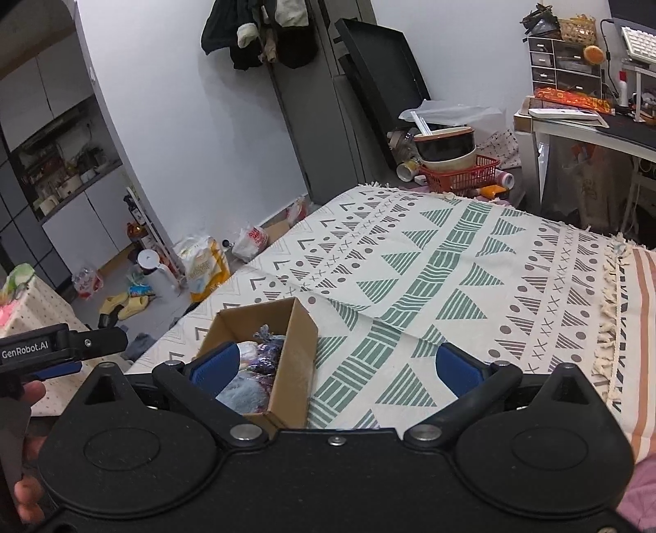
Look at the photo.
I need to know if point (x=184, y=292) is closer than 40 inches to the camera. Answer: no
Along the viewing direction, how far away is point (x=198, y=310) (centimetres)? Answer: 64.9 centimetres
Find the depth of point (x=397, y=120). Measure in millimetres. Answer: 829 millimetres
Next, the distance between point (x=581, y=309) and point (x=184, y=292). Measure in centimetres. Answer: 172.3 centimetres
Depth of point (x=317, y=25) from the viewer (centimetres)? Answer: 109.2 centimetres
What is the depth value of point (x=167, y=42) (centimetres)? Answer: 99.5 centimetres
